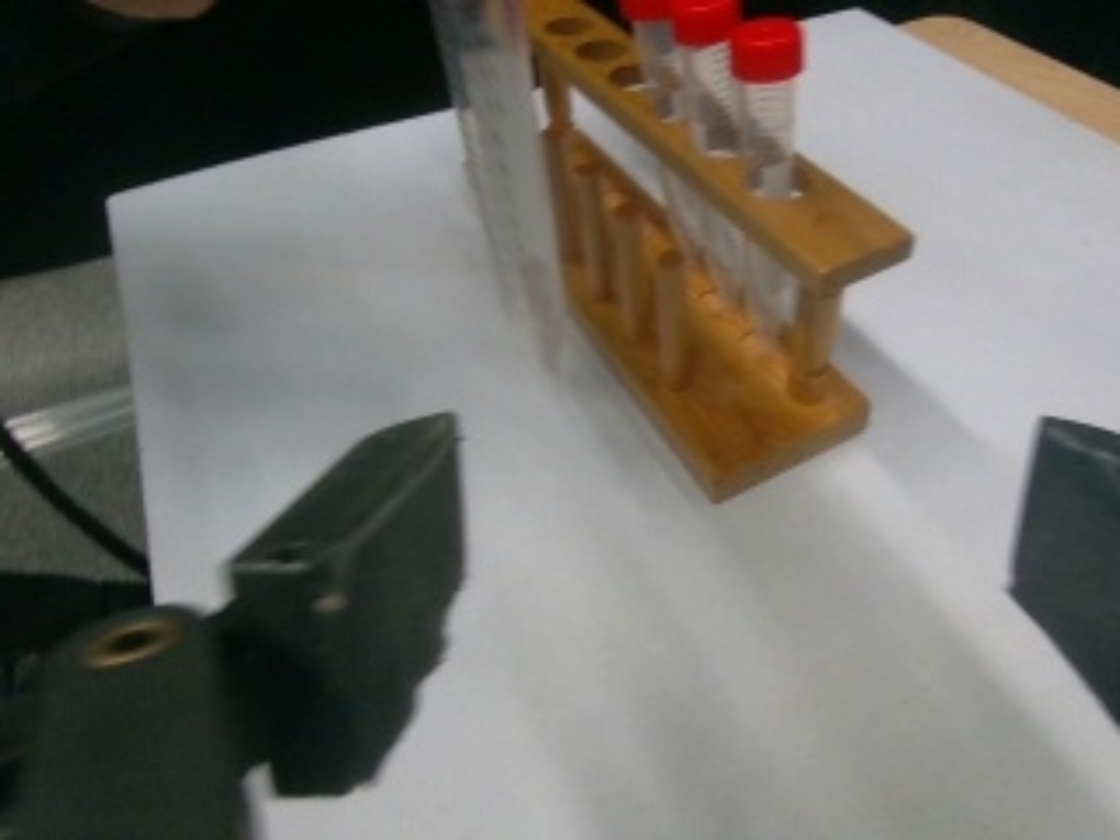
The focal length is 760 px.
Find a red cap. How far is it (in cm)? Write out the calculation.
Pixel: (764, 40)
Opposite edges: (733, 50), (803, 50)
Apparent span = 803 - 733 = 70 px
Real span ≈ 1.9 cm
Depth = focal length · real span / apparent span = 760 · 1.9 / 70 = 20.6 cm
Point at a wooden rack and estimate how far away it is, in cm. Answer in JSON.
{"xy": [743, 393], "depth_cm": 27.7}
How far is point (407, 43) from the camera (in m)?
1.016
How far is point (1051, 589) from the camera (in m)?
0.090
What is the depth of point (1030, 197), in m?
0.387
